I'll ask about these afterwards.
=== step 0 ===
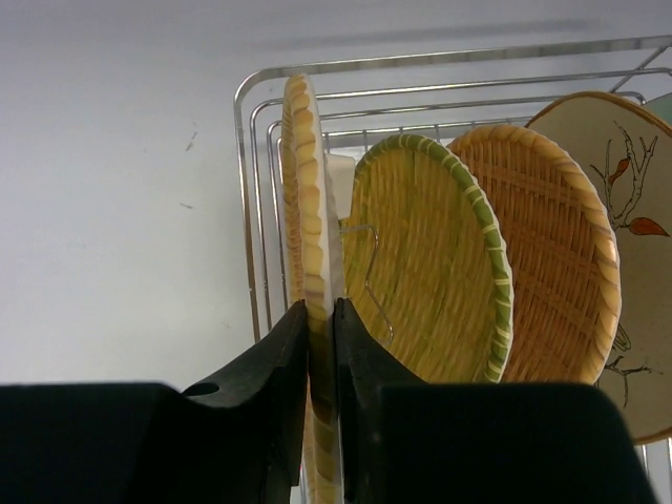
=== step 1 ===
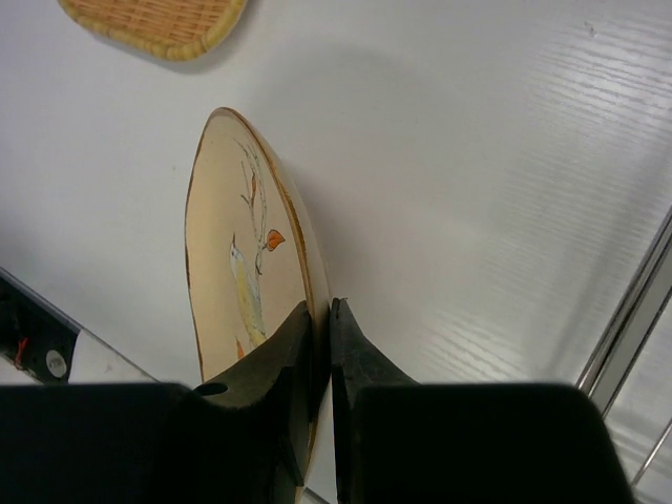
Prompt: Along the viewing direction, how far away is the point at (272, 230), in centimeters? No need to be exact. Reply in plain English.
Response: Seen from the camera, the point at (272, 230) lies at a depth of 17 cm.

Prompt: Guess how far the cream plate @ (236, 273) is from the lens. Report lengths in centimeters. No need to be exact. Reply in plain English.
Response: The cream plate @ (236, 273) has a depth from the camera of 22 cm.

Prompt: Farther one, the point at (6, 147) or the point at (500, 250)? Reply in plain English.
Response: Seen from the camera, of the point at (6, 147) and the point at (500, 250) the further one is the point at (6, 147).

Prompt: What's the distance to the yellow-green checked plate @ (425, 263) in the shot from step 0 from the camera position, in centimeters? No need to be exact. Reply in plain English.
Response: The yellow-green checked plate @ (425, 263) in the shot from step 0 lies at roughly 25 cm from the camera.

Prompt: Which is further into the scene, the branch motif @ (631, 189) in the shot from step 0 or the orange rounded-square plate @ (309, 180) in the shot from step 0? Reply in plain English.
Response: Of the pair the branch motif @ (631, 189) in the shot from step 0 and the orange rounded-square plate @ (309, 180) in the shot from step 0, the one farther out is the branch motif.

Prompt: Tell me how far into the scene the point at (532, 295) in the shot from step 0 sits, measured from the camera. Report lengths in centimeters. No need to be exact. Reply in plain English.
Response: Along the camera's viewing axis, the point at (532, 295) in the shot from step 0 is 23 cm out.

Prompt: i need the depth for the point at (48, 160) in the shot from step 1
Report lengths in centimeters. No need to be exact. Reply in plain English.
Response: Relative to the camera, the point at (48, 160) in the shot from step 1 sits at a depth of 39 cm.

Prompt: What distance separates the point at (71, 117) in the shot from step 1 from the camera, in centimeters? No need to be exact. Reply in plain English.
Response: The camera is separated from the point at (71, 117) in the shot from step 1 by 37 cm.

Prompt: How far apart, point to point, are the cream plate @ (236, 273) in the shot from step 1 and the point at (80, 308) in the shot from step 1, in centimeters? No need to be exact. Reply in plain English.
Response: In the real scene, the cream plate @ (236, 273) in the shot from step 1 and the point at (80, 308) in the shot from step 1 are separated by 27 cm, point to point.

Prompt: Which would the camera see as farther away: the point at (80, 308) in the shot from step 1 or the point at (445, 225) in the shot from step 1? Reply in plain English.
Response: Of the point at (80, 308) in the shot from step 1 and the point at (445, 225) in the shot from step 1, the one sitting further away is the point at (80, 308) in the shot from step 1.

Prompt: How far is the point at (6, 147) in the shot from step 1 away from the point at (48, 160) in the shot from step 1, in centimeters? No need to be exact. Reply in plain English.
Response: A string stretched from the point at (6, 147) in the shot from step 1 to the point at (48, 160) in the shot from step 1 would measure 7 cm.

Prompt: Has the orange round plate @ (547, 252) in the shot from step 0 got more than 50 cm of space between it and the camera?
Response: No

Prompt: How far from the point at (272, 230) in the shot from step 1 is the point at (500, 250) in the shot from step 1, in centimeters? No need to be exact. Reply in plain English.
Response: The real-world distance between the point at (500, 250) in the shot from step 1 and the point at (272, 230) in the shot from step 1 is approximately 14 cm.

